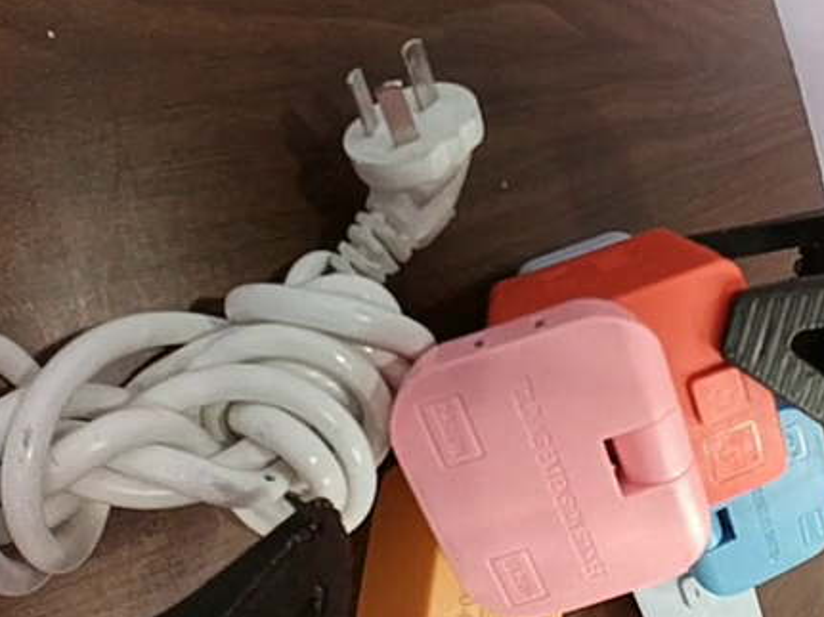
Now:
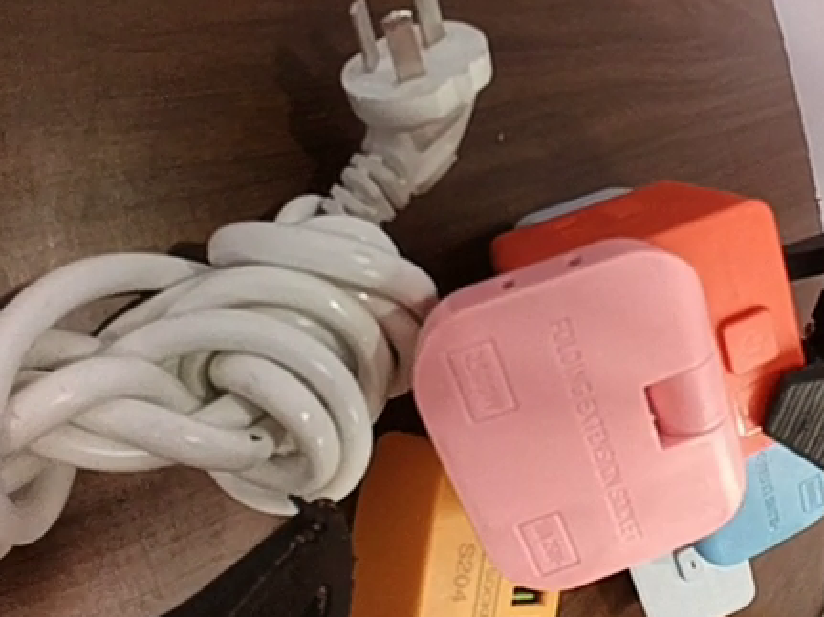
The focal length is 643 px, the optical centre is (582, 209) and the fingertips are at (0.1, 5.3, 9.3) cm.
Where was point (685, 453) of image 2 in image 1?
[647, 500]
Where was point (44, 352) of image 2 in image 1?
[80, 403]
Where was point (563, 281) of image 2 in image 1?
[526, 343]
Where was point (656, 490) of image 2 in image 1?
[619, 533]
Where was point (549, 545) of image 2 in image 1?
[519, 579]
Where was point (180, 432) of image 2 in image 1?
[202, 474]
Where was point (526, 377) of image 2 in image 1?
[491, 429]
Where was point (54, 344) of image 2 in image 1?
[88, 396]
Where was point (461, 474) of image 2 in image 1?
[436, 513]
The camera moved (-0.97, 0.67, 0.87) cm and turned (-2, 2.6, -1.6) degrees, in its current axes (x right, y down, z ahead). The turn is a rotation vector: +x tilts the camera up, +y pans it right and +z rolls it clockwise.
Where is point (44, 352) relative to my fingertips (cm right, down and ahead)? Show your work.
Same point in image 1: (80, 403)
Lens distortion: too large to triangulate
Depth by eye ≈ 7.6 cm
Right of the camera ≈ -8.5 cm
Down from the camera ≈ 2.3 cm
From the fingertips = (right, down, depth) − fingertips = (-8.5, 2.3, 7.6) − (0.1, 5.3, 9.3) = (-8.6, -3.0, -1.7) cm
Between the fingers? no
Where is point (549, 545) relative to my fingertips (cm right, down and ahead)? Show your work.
Same point in image 1: (519, 579)
Lens distortion: too large to triangulate
Depth by eye ≈ 11.1 cm
Right of the camera ≈ -0.6 cm
Down from the camera ≈ 6.4 cm
From the fingertips = (right, down, depth) − fingertips = (-0.6, 6.4, 11.1) − (0.1, 5.3, 9.3) = (-0.7, 1.1, 1.8) cm
Between the fingers? maybe
